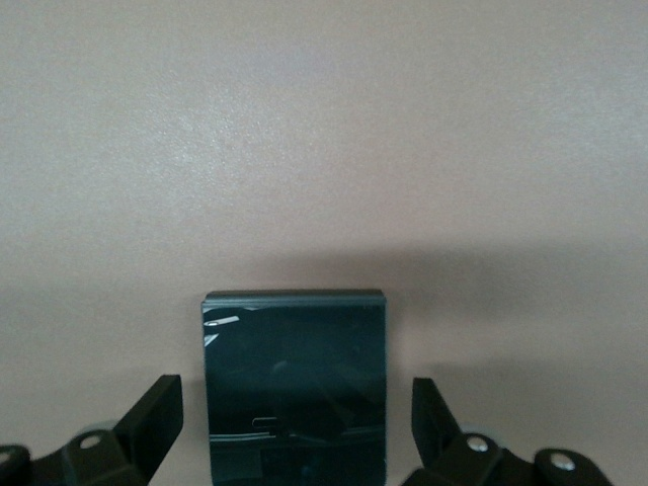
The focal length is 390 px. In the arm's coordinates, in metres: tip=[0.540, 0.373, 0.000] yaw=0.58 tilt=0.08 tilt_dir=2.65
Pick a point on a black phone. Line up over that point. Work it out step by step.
Black phone: pixel (294, 339)
Going straight down, the gripper lands at: (300, 387)
Gap right in the picture ≈ 0.000 m
Gap up in the picture ≈ 0.023 m
Picture right, in the arm's axes = (cos(yaw), sin(yaw)) = (cos(0.58), sin(0.58)) = (0.836, 0.548)
Picture up, in the arm's axes = (-sin(yaw), cos(yaw)) = (-0.548, 0.836)
Move = gap right · picture right + gap up · picture up = 0.000 · (0.836, 0.548) + 0.023 · (-0.548, 0.836) = (-0.013, 0.019) m
Target = tip + move = (0.540, 0.373) + (-0.013, 0.019) = (0.527, 0.392) m
Distance to move = √((-0.013)² + 0.019²) = 0.023 m
Lined up before moving (within 0.02 m)? 0.023 ≥ 0.02, so no
